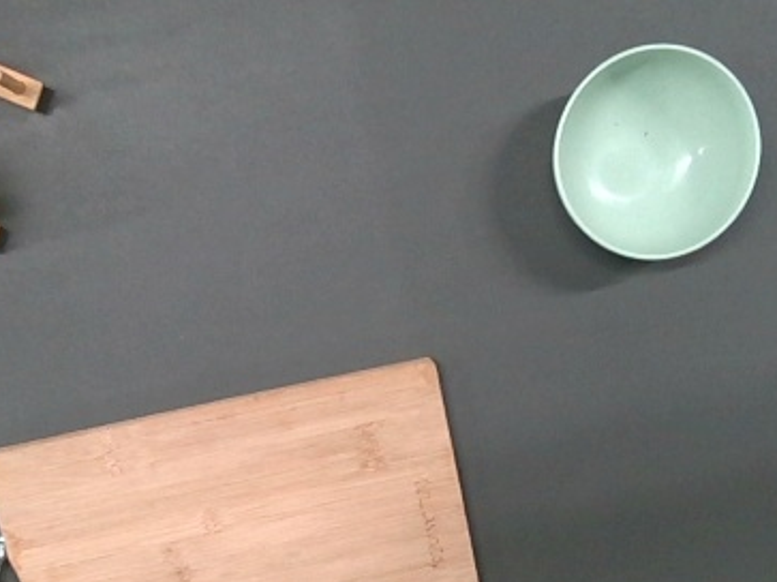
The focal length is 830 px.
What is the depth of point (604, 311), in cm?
59.4
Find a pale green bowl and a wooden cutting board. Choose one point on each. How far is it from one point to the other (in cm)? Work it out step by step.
Pale green bowl: pixel (658, 135), depth ≈ 56.6 cm
Wooden cutting board: pixel (253, 553), depth ≈ 60.6 cm
Gap across the image ≈ 40.7 cm
Depth gap = 60.6 - 56.6 = 4.0 cm
Distance = √(gap across the image² + depth gap²) = √(40.7² + 4.0²) = 40.9 cm
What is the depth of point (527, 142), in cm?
57.4
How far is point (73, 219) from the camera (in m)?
0.57
